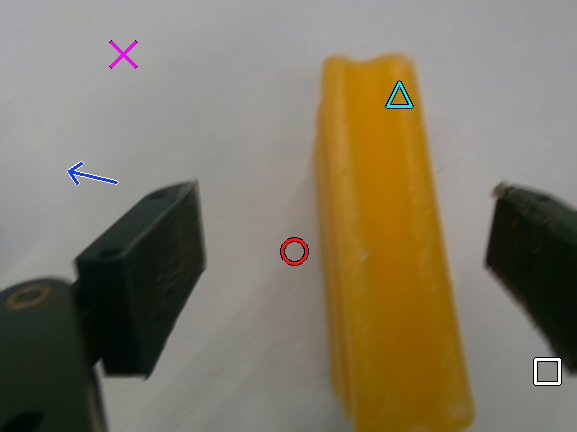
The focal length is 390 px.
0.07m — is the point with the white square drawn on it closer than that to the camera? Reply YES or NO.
NO.
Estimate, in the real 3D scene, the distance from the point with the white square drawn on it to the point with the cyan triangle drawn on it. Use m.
0.132m.
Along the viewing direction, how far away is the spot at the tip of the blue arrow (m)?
0.187m.
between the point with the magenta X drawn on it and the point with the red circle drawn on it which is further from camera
The point with the magenta X drawn on it.
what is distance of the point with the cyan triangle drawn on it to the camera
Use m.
0.119m.
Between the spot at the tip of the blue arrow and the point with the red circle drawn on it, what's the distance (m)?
0.110m.
